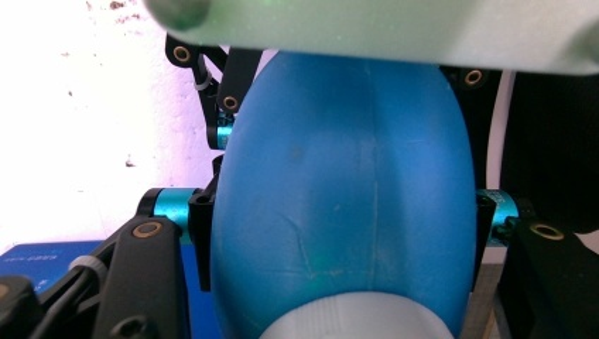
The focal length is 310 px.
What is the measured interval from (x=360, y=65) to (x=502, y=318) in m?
0.067

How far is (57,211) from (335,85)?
1.130ft

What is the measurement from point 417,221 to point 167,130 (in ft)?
0.868

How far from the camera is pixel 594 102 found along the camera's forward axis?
254mm

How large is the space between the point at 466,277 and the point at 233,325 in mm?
50

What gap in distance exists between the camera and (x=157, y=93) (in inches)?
10.46

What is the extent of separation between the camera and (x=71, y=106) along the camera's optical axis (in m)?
0.265

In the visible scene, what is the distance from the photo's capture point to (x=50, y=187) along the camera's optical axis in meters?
0.289

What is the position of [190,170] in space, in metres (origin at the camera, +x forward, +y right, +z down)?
(0.291, -0.103, 0.002)

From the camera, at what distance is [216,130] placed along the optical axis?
12.8cm

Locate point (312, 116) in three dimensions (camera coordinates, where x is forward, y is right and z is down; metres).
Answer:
(0.061, 0.003, -0.010)

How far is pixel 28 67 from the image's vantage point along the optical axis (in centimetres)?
25.2

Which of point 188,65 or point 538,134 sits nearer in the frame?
point 188,65

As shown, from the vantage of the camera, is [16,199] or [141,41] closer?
[141,41]

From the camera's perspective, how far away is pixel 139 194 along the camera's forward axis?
29.6 cm

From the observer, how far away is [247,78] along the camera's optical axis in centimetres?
10.7

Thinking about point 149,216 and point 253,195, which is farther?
point 149,216
